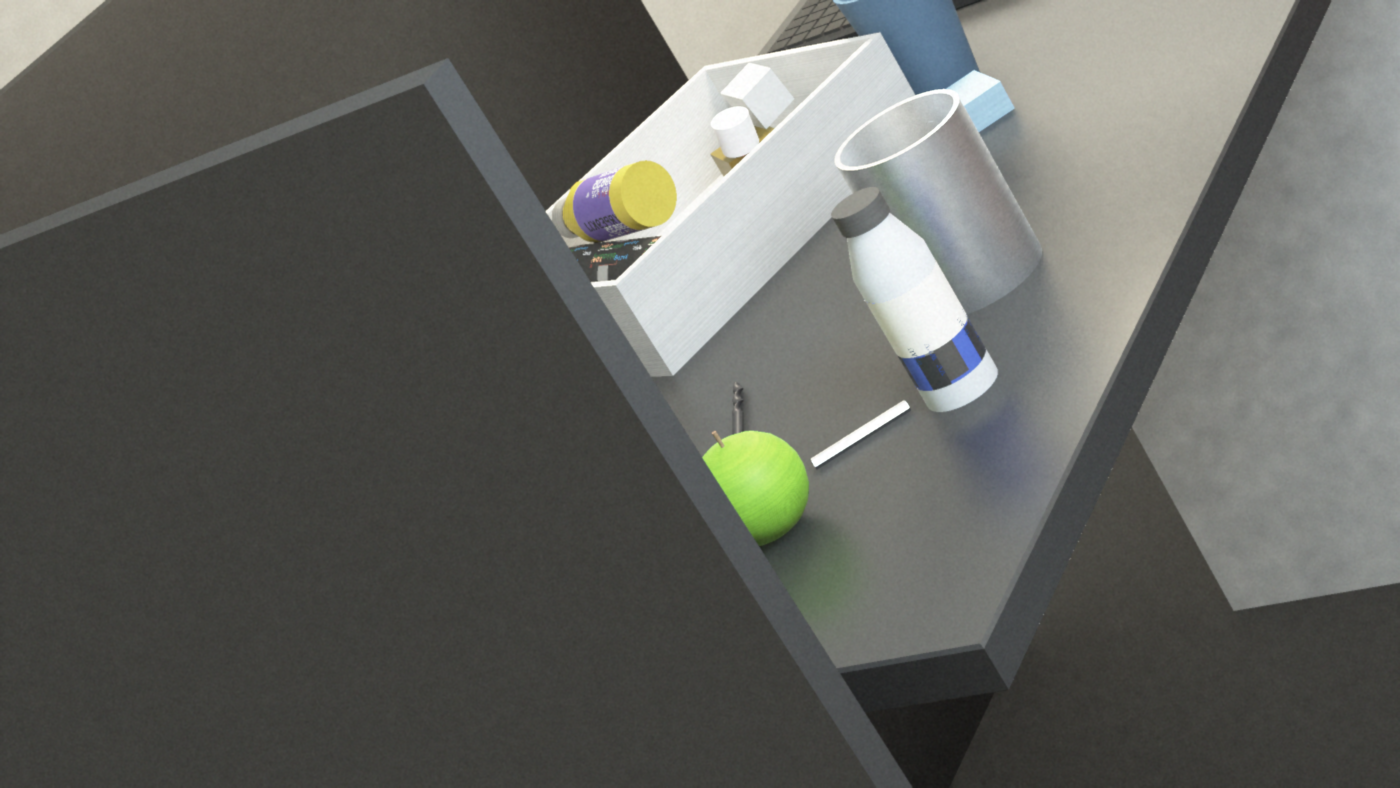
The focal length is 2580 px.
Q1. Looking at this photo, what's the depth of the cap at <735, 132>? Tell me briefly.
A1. About 6.0 feet from the camera.

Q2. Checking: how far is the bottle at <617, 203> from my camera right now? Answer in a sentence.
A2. I'd estimate 5.8 feet.

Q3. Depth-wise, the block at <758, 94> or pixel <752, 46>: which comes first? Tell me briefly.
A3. Going with the block at <758, 94>.

